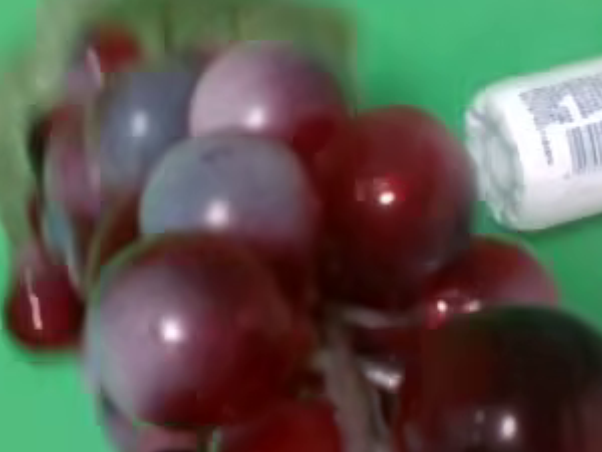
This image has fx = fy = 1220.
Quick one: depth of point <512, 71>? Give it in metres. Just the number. 0.433
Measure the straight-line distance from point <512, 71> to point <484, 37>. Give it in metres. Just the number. 0.016
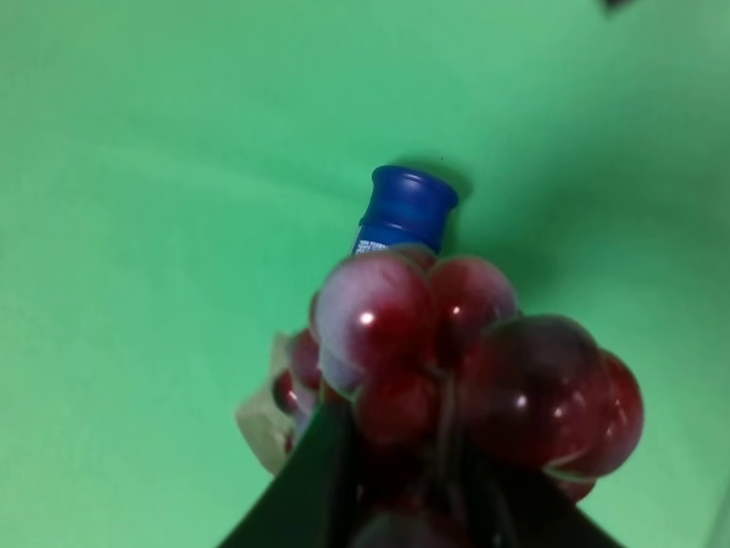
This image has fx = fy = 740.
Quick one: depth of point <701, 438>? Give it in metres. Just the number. 0.408
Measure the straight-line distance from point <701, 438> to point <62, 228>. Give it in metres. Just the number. 0.369
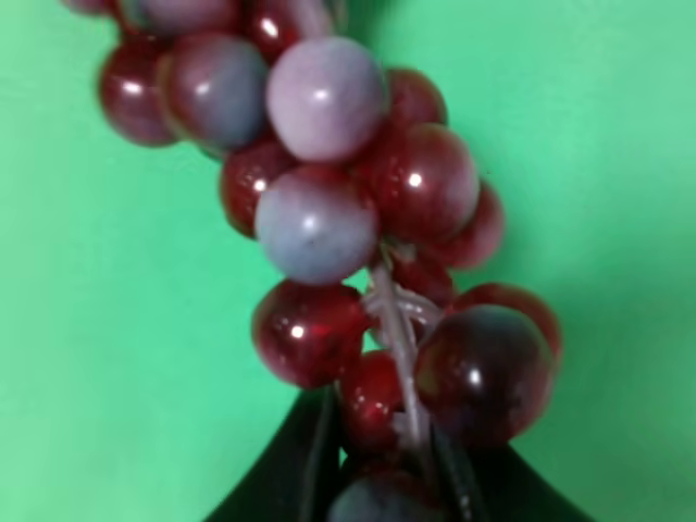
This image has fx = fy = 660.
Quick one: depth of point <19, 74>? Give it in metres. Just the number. 0.173
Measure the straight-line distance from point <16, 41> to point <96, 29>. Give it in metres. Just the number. 0.021
